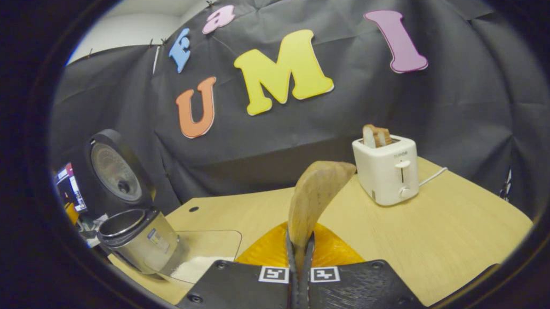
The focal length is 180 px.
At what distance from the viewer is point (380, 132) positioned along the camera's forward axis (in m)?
0.385

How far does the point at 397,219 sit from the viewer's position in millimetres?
287

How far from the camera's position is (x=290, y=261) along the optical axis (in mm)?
80

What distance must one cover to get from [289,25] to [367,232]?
2.633 ft

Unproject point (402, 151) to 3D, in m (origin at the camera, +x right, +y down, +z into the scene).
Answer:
(0.272, -0.009, 0.306)

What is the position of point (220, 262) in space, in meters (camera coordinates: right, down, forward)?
(-0.032, 0.064, 0.072)

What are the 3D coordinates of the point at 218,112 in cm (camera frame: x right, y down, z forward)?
(-25.7, -21.4, 73.9)

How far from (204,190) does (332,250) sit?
959 mm

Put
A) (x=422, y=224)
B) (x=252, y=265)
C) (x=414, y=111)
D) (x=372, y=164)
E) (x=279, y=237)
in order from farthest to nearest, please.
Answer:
1. (x=414, y=111)
2. (x=372, y=164)
3. (x=422, y=224)
4. (x=279, y=237)
5. (x=252, y=265)

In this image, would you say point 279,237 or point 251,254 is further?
point 279,237

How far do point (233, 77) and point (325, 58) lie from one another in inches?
15.29

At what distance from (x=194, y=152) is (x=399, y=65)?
976 mm

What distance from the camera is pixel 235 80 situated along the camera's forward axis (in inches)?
26.35

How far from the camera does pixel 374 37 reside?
1.267 ft

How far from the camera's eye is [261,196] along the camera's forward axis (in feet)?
2.240

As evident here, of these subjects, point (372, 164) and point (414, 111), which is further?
point (414, 111)

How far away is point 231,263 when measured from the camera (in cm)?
7.2

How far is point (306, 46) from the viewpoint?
504mm

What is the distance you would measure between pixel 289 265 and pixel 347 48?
2.094 ft

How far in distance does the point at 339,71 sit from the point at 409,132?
33.3cm

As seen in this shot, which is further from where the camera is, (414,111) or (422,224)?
(414,111)

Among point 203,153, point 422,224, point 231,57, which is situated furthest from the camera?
point 203,153

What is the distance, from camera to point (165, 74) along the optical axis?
90.8 centimetres
